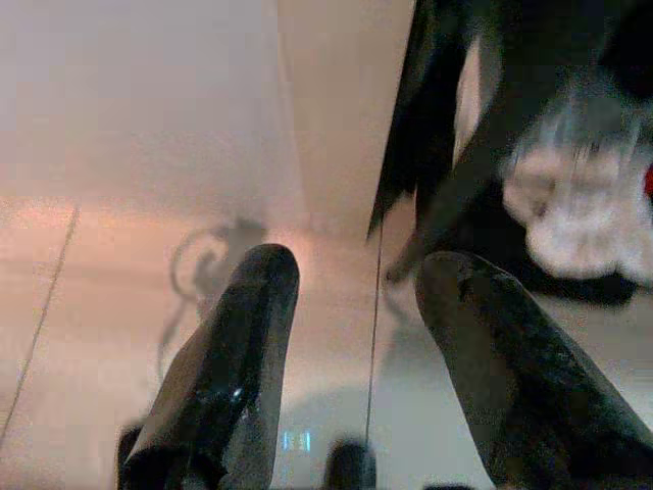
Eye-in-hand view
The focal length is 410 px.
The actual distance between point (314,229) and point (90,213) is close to 16.4 inches.
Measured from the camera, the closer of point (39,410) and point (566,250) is point (566,250).
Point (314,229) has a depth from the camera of 27.1 inches.
